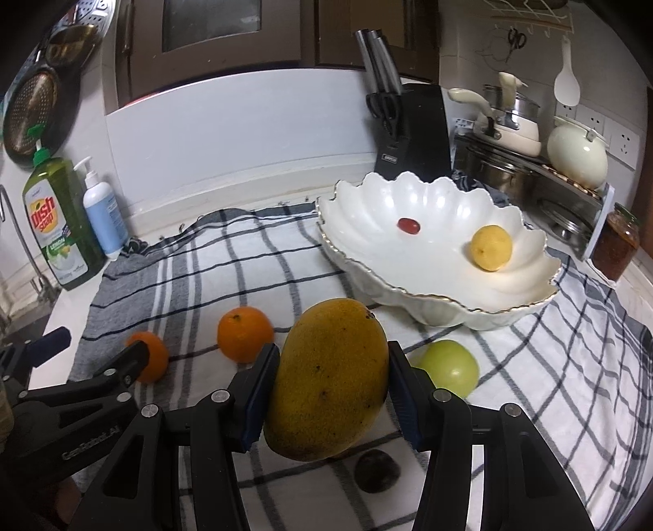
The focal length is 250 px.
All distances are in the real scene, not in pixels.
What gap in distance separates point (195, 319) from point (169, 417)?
19.0cm

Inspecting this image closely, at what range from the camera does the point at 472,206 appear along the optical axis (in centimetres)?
32.8

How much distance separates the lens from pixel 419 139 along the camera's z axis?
15.17 inches

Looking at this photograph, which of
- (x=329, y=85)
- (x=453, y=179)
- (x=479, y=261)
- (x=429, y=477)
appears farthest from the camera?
(x=453, y=179)

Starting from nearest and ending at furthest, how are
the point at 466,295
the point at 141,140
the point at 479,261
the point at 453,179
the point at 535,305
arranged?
1. the point at 535,305
2. the point at 466,295
3. the point at 479,261
4. the point at 141,140
5. the point at 453,179

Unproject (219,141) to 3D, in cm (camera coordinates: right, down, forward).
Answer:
(-19.6, -24.7, 36.5)

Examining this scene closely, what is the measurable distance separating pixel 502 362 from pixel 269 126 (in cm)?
49.0

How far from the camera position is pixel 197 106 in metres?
0.306

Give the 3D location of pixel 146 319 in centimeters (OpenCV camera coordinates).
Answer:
(-20.8, 4.3, 22.8)

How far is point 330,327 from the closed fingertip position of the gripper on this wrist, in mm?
34

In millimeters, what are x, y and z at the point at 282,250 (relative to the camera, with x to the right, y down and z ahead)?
(-62, -39, 319)

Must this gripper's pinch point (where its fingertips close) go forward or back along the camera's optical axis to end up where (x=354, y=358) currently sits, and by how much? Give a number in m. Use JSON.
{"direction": "back", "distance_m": 0.037}

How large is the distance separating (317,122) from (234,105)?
16.4 centimetres

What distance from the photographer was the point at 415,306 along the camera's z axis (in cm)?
17.4

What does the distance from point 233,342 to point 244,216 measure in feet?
0.850

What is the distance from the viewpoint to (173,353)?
0.198 meters

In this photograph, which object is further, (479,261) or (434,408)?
(479,261)

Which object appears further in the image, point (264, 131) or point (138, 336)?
point (264, 131)

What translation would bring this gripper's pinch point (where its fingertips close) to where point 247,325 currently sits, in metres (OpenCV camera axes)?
(-0.064, -0.002, 0.054)

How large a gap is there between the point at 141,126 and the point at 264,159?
250 millimetres

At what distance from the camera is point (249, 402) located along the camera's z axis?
0.071 meters

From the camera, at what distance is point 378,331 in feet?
0.347

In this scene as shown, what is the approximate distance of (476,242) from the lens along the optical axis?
263mm

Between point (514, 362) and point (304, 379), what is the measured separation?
0.211 metres

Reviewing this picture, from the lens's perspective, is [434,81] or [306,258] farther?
[434,81]

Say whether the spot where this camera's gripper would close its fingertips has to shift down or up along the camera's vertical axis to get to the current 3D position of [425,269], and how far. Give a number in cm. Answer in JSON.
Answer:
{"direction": "up", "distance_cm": 5.0}

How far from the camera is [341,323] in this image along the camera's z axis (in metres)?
0.102
